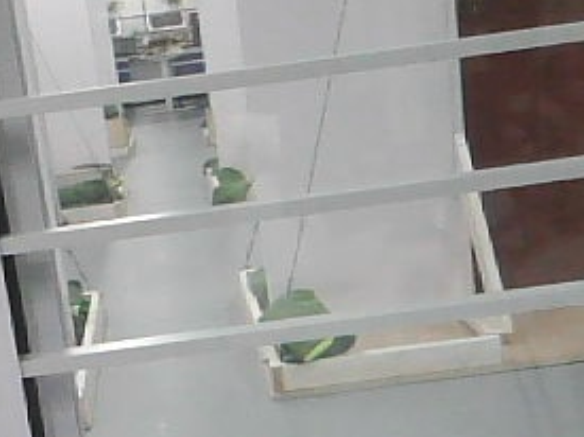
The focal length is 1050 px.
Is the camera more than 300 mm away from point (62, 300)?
Yes

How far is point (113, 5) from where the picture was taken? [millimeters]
Approx. 518 mm

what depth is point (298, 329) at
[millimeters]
Approx. 531 mm

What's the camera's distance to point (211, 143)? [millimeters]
Approx. 509 mm

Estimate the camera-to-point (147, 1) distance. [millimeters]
Approx. 524 mm

